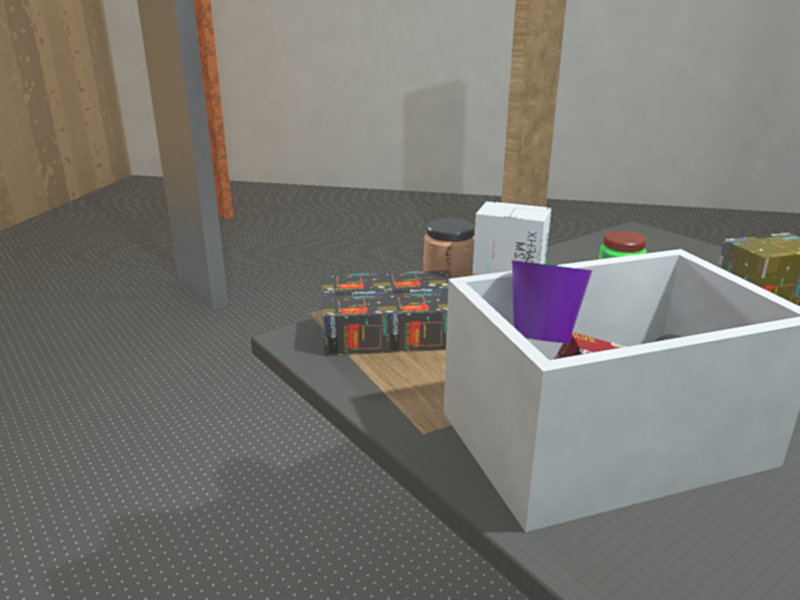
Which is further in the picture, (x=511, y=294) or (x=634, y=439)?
(x=511, y=294)

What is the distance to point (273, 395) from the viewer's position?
2.10 m

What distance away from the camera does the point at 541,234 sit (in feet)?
2.96

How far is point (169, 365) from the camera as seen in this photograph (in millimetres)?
2269

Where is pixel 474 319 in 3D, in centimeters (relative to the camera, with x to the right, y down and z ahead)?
(7.4, 1.9, 65.0)

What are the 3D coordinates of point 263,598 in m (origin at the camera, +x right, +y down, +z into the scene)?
(-0.289, 0.631, 1.392)

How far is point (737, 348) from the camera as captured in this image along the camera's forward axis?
1.944 ft

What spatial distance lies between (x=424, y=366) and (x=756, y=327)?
40.2 cm

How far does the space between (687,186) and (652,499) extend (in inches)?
148.82

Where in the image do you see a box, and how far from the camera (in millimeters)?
(385,312), 880 millimeters

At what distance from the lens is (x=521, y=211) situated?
3.054ft

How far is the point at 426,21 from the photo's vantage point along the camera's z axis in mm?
3901

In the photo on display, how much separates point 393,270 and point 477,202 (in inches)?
48.99

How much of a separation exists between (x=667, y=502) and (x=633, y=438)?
94 millimetres

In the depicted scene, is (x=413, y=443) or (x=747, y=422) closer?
(x=747, y=422)

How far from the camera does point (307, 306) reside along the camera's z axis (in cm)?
270.9

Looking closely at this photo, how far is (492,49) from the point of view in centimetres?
389.4

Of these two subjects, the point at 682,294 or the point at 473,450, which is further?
the point at 682,294
